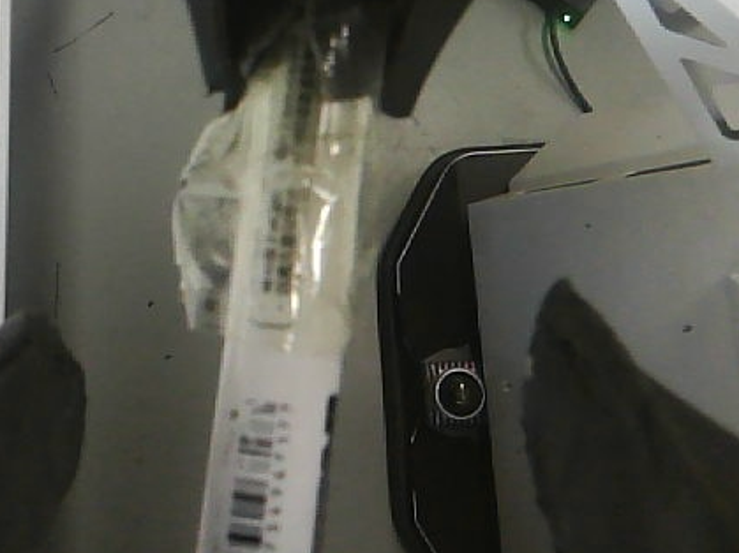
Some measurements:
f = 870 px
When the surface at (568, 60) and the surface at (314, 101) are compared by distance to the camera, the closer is the surface at (314, 101).
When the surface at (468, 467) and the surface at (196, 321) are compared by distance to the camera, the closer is the surface at (196, 321).
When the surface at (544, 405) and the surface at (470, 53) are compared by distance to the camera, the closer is the surface at (544, 405).
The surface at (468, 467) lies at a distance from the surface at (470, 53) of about 18.5 inches.
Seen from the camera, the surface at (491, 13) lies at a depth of 40.1 inches.
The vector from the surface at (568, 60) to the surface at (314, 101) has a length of 37.6 inches.
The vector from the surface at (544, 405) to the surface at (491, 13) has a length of 38.1 inches.
